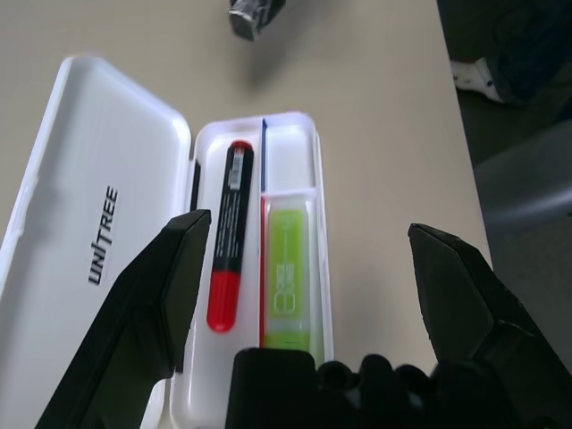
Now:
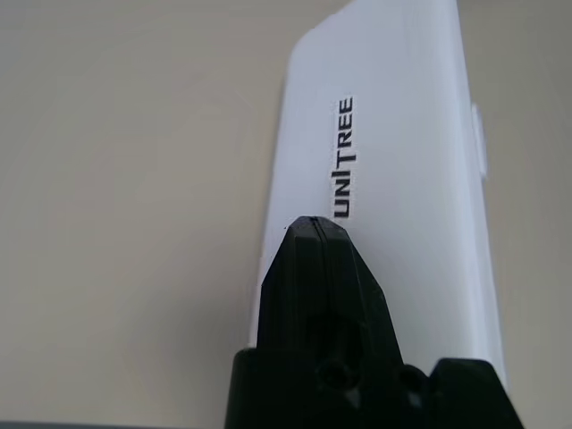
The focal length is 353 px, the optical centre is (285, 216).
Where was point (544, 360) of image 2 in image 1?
[415, 339]
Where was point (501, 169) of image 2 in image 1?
[365, 195]
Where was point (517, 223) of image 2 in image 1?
[382, 236]
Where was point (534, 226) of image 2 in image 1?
[395, 235]
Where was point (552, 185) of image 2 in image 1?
[403, 198]
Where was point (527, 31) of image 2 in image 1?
[367, 73]
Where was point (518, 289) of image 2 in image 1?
[390, 288]
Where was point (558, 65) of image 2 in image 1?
[394, 97]
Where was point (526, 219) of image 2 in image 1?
[388, 231]
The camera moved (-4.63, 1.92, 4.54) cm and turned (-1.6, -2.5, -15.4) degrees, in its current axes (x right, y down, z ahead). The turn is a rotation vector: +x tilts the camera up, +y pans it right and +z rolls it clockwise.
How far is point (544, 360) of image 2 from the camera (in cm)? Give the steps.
Same point in image 1: (415, 339)
Lens distortion: small
With the camera's turn undone = (415, 339) rotated by (1.6, 2.5, 15.4) degrees = (395, 362)
Shift in x = 395 - 544 = -149 px
Pixels from centre = 395 - 285 = 110 px
Depth = (focal length × move right - pixels from centre × move ahead) / shift = (353 × (-4.63) - 110 × 4.54) / (-149) = (-1634.39 - 499.4) / (-149) = -2133.79 / (-149) = 14.3 cm
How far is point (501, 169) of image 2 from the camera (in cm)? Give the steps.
Same point in image 1: (365, 195)
Lens distortion: small
With the camera's turn undone = (365, 195) rotated by (1.6, 2.5, 15.4) degrees = (385, 209)
Shift in x = 385 - 501 = -116 px
Pixels from centre = 385 - 285 = 100 px
Depth = (focal length × move right - pixels from centre × move ahead) / shift = (353 × (-4.63) - 100 × 4.54) / (-116) = (-1634.39 - 454) / (-116) = -2088.39 / (-116) = 18.0 cm
